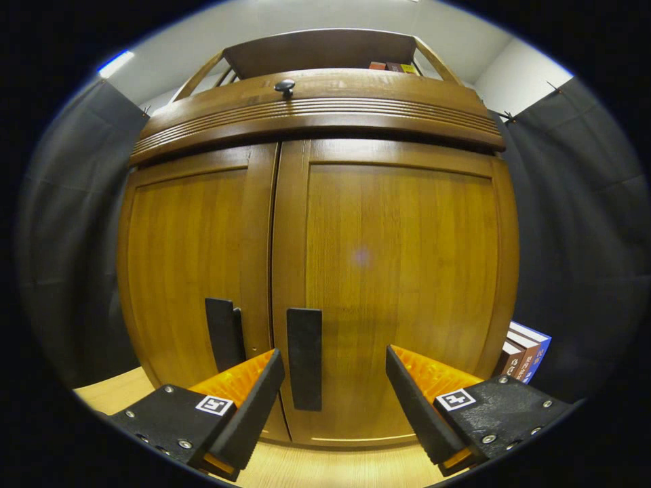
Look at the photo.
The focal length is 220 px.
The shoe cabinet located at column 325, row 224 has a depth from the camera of 21.2 cm.
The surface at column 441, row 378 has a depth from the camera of 8.2 cm.
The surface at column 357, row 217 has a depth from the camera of 20.9 cm.
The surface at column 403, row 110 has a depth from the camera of 20.1 cm.
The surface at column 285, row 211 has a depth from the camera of 21.5 cm.
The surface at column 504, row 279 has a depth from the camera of 18.6 cm.
